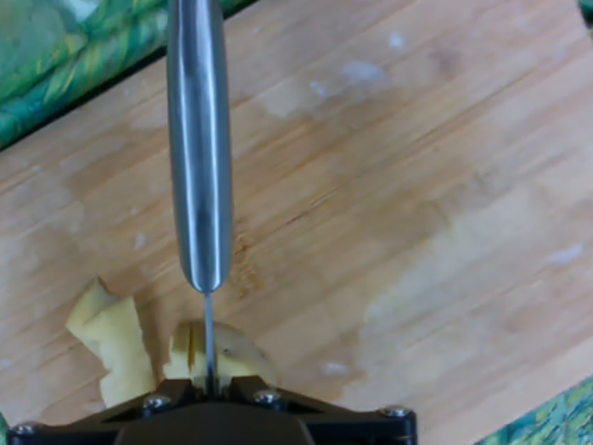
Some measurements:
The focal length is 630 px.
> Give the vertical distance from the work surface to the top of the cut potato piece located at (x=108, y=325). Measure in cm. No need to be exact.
3 centimeters
